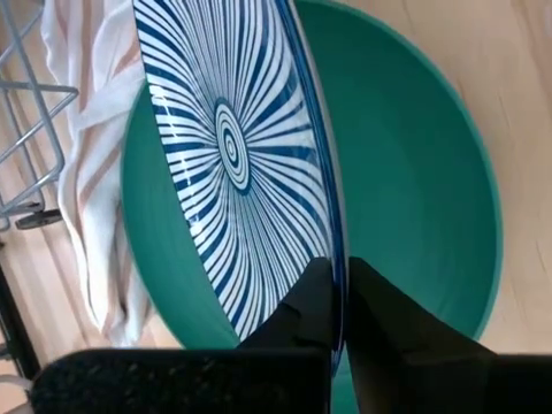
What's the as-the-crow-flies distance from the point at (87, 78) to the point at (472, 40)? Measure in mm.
About 306 mm
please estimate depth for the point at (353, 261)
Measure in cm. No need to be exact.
About 10 cm
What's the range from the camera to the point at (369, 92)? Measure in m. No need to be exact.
About 0.20 m
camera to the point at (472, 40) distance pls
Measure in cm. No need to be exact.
About 18 cm
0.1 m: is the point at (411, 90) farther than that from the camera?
Yes
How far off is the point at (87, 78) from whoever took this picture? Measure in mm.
About 333 mm
